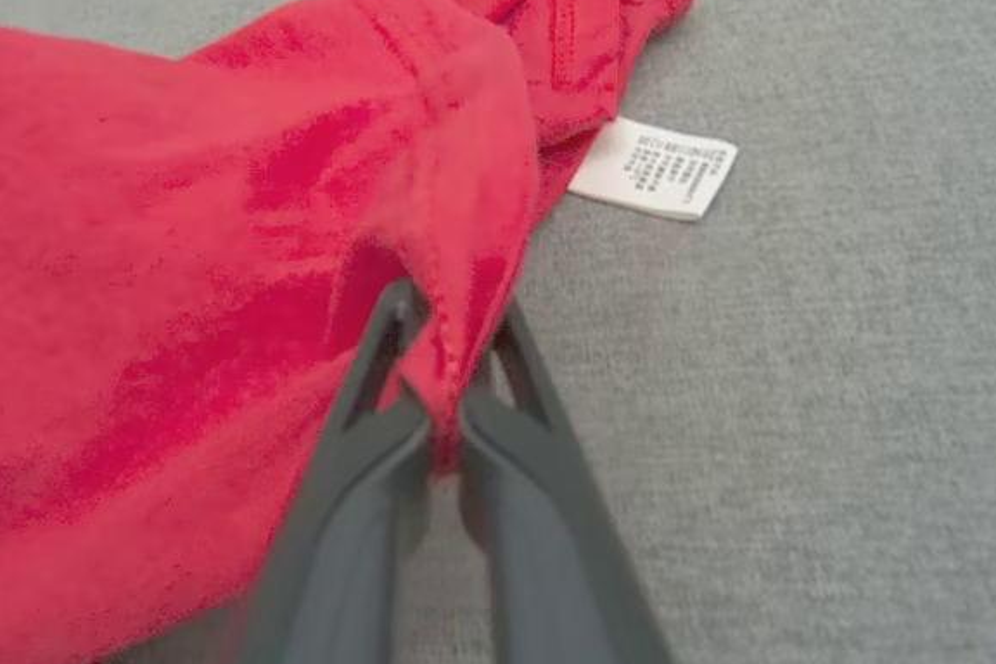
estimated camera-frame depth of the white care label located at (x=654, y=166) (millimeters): 196
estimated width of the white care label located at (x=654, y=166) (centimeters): 3.1
